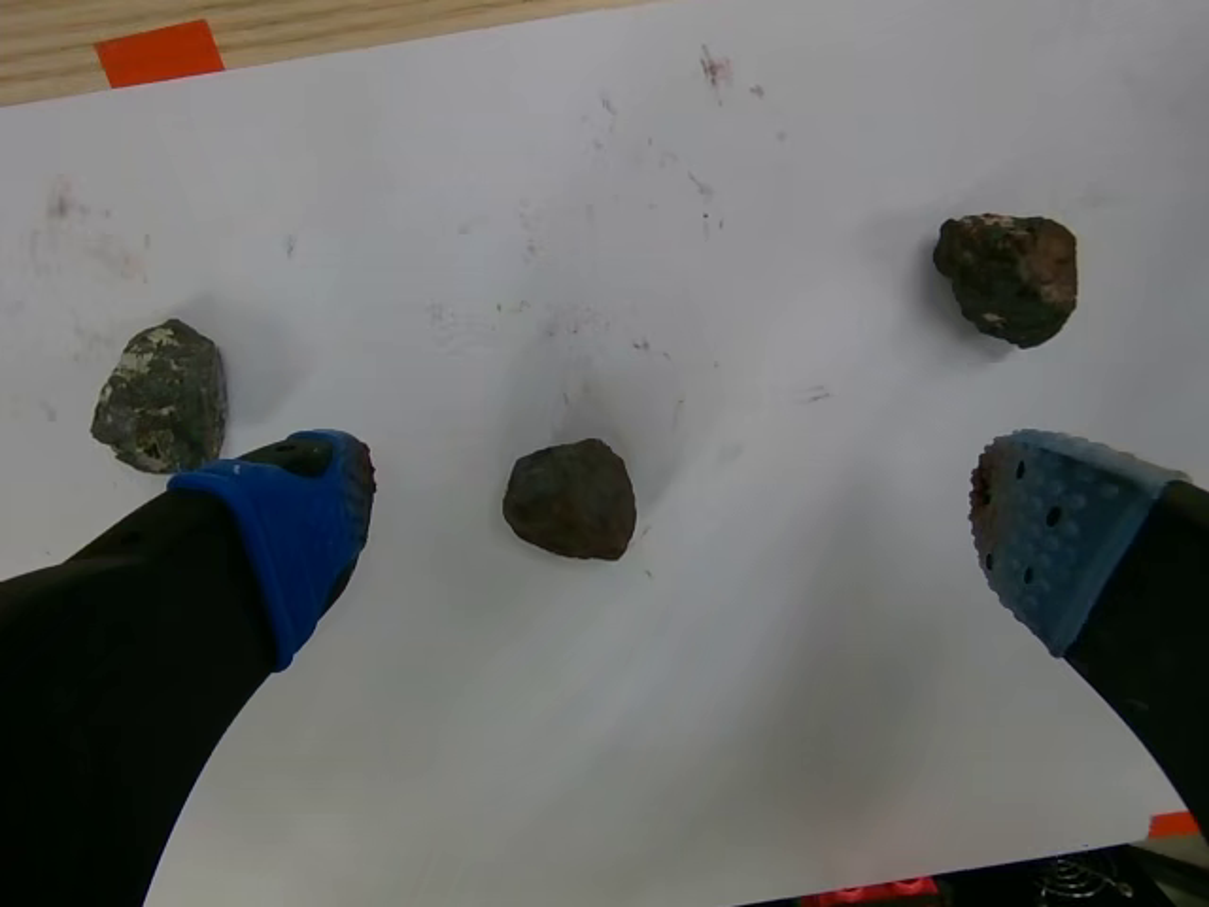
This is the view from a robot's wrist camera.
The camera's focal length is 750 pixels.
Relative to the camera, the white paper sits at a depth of fourteen centimetres.
